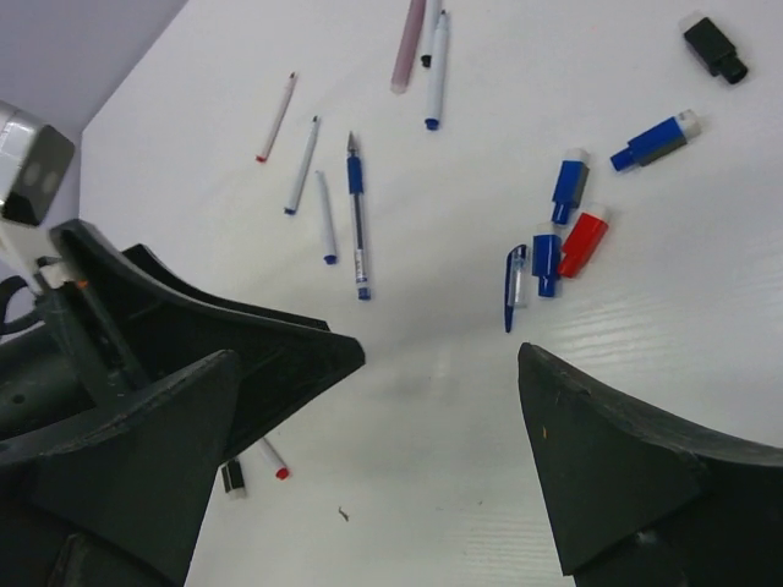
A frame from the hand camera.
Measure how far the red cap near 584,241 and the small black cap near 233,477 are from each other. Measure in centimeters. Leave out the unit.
34.9
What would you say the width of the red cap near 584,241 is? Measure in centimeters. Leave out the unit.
1.6
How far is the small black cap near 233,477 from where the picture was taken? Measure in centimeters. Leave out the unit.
42.1
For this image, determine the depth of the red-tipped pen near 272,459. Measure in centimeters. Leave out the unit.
40.0
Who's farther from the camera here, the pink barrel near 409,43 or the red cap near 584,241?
pink barrel
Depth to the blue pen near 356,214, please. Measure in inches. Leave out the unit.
14.5
